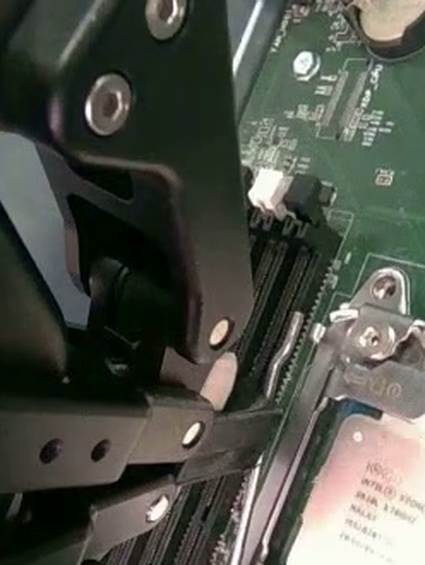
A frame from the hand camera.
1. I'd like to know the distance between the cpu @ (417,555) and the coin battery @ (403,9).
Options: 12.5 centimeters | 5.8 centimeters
12.5 centimeters
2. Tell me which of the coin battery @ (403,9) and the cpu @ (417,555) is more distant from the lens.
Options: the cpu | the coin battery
the coin battery
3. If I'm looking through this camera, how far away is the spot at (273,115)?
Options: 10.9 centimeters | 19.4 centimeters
19.4 centimeters
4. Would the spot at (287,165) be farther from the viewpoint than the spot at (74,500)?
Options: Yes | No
Yes
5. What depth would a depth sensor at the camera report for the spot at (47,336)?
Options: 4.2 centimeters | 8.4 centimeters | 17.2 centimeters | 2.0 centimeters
8.4 centimeters
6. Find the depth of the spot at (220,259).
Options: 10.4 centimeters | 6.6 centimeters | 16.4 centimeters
10.4 centimeters
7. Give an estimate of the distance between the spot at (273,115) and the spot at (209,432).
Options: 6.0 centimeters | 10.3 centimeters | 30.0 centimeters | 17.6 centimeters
10.3 centimeters
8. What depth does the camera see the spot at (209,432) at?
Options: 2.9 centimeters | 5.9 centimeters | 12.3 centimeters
12.3 centimeters
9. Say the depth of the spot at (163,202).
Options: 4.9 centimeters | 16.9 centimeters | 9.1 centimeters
9.1 centimeters
